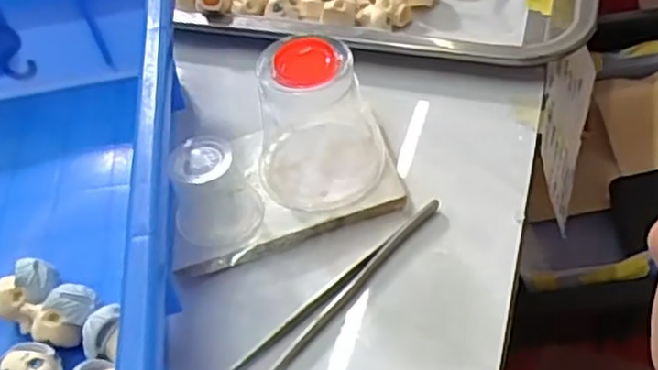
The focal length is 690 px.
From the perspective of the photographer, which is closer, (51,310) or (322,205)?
(51,310)

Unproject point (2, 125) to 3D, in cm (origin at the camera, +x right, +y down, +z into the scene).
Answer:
(-17.8, -3.3, 38.3)

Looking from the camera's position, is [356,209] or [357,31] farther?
[357,31]

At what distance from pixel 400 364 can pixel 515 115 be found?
148 millimetres

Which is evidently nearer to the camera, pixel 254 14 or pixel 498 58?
pixel 498 58

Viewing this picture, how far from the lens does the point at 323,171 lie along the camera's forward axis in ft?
1.065

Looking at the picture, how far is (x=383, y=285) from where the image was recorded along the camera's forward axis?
0.947ft

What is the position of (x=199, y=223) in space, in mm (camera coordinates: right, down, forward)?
(-57, 17, 307)

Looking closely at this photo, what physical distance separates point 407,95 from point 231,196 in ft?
0.361

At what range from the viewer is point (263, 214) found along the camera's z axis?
1.023ft

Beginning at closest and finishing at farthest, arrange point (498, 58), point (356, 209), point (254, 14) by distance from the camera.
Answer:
point (356, 209) < point (498, 58) < point (254, 14)

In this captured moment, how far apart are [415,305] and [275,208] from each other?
78mm

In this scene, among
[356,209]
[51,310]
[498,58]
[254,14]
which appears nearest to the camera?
[51,310]

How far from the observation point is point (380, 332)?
27.6 centimetres

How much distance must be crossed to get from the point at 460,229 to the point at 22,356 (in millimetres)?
184

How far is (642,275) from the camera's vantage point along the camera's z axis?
0.497 meters

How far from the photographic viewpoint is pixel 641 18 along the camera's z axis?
0.636 m

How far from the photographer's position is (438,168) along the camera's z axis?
1.088 ft

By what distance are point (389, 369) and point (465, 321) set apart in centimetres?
3.7

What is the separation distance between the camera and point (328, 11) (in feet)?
1.272

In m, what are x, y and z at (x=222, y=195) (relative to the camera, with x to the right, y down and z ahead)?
(-0.049, 0.005, 0.320)

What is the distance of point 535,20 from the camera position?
40.0cm

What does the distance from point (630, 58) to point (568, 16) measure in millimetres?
279
